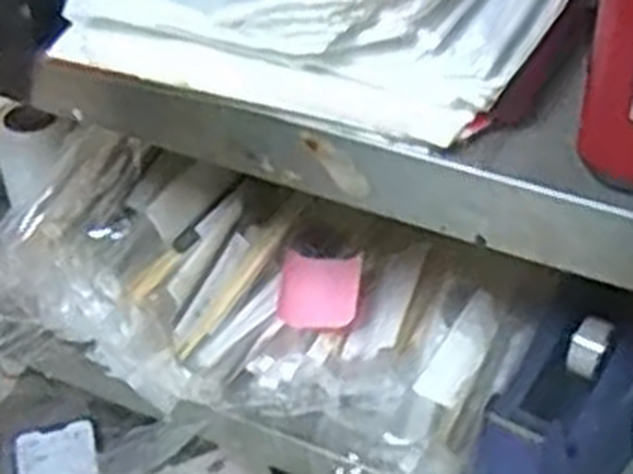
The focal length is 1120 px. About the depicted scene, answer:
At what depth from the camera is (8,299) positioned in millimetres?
747

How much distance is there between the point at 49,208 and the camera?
0.75m

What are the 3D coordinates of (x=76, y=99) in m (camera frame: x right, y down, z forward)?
(-0.131, -0.075, 0.618)

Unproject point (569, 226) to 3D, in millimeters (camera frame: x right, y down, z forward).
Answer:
(114, -5, 503)

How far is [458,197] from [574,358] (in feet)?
0.57

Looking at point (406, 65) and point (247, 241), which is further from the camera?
point (247, 241)

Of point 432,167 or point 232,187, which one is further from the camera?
point 232,187

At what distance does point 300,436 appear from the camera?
71.0 centimetres

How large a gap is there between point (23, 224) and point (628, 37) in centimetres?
44.2

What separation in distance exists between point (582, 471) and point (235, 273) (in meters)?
0.28

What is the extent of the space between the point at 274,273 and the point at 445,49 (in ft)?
1.02

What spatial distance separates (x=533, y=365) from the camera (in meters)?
0.65

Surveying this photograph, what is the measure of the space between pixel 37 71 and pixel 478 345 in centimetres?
31.2

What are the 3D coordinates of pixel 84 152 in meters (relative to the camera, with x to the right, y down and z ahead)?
(-0.162, -0.059, 0.789)

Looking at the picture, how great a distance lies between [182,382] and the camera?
2.386 ft

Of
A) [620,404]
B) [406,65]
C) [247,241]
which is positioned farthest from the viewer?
[247,241]

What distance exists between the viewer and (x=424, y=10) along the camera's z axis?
0.50 meters

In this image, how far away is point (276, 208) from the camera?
2.641 ft

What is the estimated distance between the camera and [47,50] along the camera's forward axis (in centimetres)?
59.4

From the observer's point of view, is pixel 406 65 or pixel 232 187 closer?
pixel 406 65

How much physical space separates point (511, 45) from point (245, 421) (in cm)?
31.8

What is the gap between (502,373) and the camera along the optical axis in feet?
2.24

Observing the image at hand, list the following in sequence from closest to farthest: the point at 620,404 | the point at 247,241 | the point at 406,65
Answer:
the point at 406,65 → the point at 620,404 → the point at 247,241
